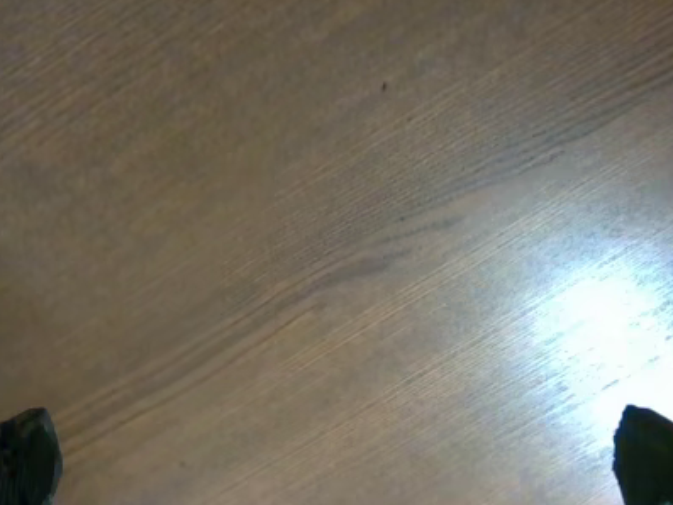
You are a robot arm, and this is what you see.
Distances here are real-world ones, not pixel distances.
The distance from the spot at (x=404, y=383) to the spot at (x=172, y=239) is 0.17 m.
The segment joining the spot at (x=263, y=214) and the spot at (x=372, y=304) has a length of 0.09 m.
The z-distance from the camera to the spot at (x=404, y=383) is 0.35 m.
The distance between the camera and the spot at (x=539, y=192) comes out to 0.34 m.
